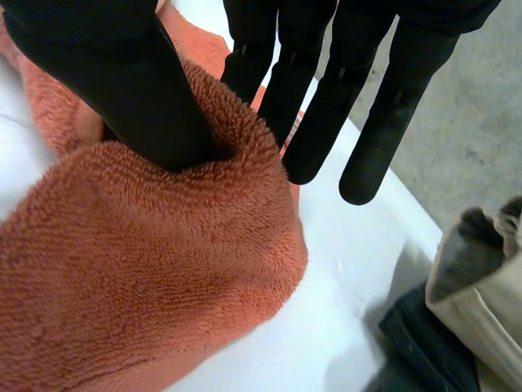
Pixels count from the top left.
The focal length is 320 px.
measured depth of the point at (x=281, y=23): 13 cm
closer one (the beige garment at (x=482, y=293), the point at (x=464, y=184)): the beige garment at (x=482, y=293)
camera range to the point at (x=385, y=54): 50 cm
